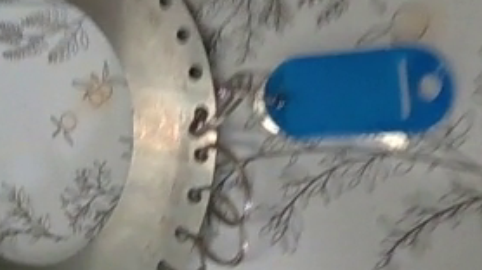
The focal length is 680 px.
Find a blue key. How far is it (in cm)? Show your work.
Pixel: (356, 96)
Edges: (264, 97), (452, 87)
Apparent span = √((452 - 264)² + (97 - 87)²) = 188 px
Actual span ≈ 5.0 cm
Depth = focal length · actual span / apparent span = 680 · 5.0 / 188 = 18.1 cm
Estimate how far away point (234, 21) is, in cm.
19.0
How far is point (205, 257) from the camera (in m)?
0.191
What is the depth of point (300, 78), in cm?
18.1
